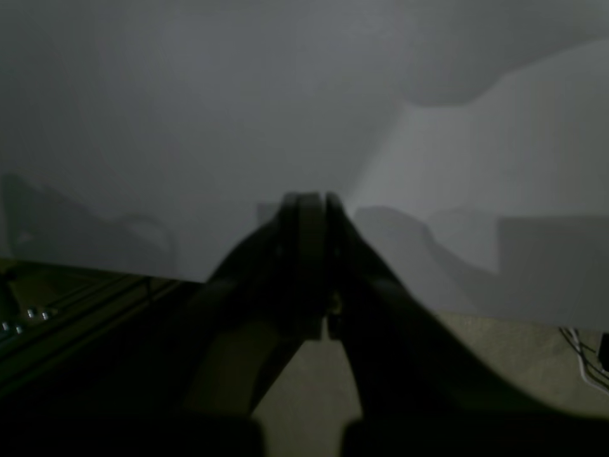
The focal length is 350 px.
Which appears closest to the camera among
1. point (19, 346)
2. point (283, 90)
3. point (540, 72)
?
point (540, 72)

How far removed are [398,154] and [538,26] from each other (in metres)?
0.065

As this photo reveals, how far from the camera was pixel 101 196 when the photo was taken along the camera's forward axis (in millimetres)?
234

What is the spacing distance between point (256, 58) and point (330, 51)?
1.51 inches

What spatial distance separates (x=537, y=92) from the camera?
0.409ft

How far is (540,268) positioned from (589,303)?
0.079 ft

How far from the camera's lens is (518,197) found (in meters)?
0.140

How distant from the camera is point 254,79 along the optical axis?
6.74 inches

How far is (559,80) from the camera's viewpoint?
120 millimetres

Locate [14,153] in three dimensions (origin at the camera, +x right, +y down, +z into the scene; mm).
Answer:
(-225, -58, 268)

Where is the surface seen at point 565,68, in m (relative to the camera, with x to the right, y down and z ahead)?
(0.091, -0.056, 0.119)

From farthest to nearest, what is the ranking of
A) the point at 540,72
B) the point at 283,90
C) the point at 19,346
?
the point at 19,346 > the point at 283,90 > the point at 540,72

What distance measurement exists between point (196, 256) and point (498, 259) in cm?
16.5

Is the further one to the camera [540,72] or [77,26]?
[77,26]

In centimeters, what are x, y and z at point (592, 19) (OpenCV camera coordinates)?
(9.4, -6.8, 11.1)

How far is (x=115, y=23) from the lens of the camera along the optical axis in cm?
19.5

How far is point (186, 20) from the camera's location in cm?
17.5

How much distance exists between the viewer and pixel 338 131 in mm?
163

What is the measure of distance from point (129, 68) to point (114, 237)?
0.353ft

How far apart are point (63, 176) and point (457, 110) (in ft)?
0.845

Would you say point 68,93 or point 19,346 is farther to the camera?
point 19,346

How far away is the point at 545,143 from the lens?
0.423ft

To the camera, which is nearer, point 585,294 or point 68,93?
point 585,294
